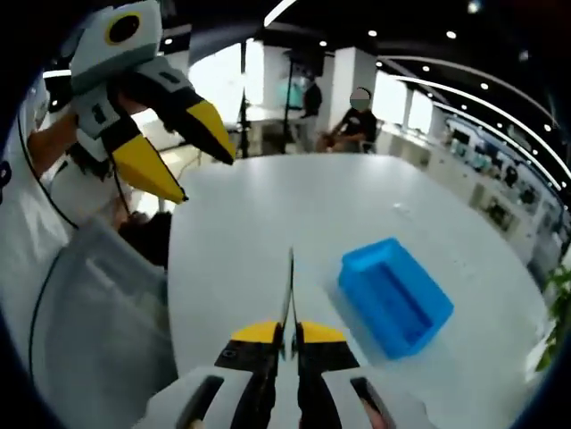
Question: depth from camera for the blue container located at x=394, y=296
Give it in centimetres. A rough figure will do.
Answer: Roughly 26 centimetres.

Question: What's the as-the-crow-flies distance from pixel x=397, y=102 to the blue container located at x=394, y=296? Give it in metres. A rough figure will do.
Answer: Roughly 4.84 metres.

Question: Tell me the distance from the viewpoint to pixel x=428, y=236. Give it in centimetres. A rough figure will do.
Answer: Roughly 39 centimetres.

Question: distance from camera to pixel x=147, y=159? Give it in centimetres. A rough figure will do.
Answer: Roughly 7 centimetres.

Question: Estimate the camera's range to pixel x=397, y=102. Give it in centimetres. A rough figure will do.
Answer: Roughly 315 centimetres.

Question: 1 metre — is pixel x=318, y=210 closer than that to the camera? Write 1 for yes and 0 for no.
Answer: 1

